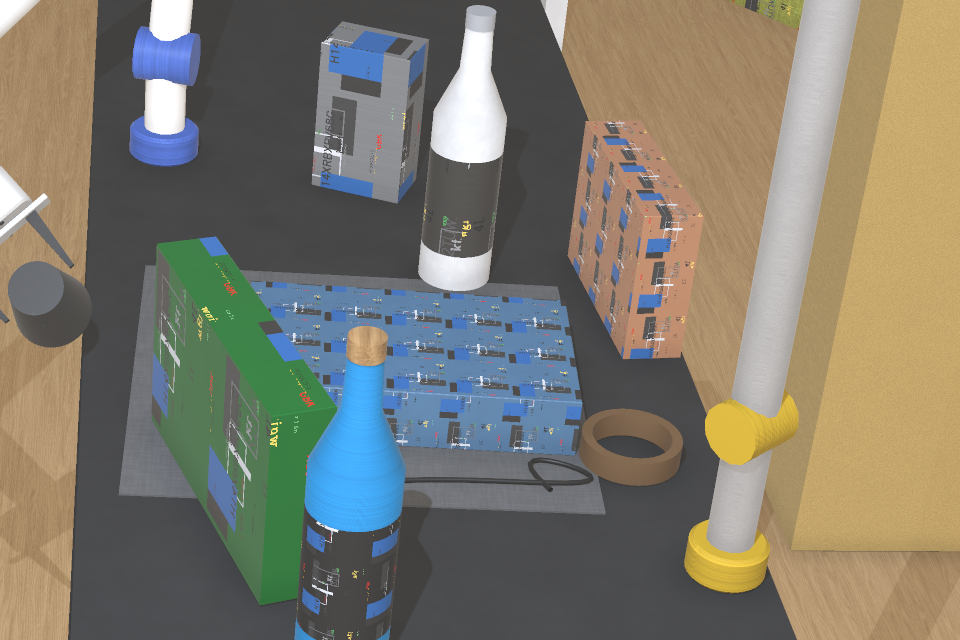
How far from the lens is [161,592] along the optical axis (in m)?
1.855

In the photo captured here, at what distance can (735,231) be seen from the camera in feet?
14.574

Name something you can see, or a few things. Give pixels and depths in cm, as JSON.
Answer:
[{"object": "box", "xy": [235, 410], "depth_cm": 184.1}, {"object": "cup", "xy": [48, 304], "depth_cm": 203.9}]

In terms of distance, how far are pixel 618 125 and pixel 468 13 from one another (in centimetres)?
23.2

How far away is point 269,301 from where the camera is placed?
2.172 m

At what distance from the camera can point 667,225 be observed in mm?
2195

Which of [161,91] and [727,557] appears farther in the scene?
[161,91]

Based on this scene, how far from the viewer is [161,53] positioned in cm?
248.1

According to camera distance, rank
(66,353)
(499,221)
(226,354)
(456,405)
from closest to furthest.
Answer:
(226,354)
(456,405)
(499,221)
(66,353)

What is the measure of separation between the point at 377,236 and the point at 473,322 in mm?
304

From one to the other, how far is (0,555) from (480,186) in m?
1.305

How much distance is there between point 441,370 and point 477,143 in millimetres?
289

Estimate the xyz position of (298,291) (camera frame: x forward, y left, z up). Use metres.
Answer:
(2.195, 0.179, 0.028)

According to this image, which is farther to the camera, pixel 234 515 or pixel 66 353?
pixel 66 353

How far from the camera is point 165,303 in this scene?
198.6 cm

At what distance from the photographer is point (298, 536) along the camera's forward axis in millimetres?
1830

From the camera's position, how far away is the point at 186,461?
6.531ft

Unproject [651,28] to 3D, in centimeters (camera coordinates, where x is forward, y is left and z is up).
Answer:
(533.9, -41.0, 69.8)
